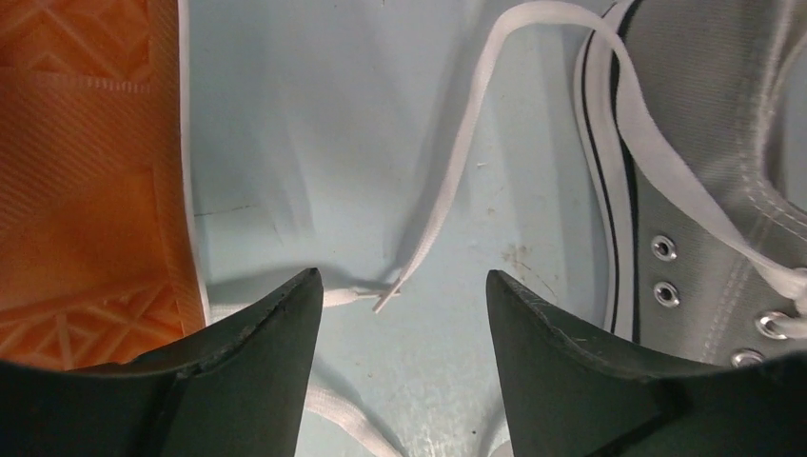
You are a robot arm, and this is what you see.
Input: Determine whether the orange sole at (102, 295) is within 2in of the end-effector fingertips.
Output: No
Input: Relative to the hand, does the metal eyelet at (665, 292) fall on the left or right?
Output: Right
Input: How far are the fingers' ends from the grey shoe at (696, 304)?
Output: 4.0in
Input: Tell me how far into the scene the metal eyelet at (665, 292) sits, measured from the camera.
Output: 5.7in
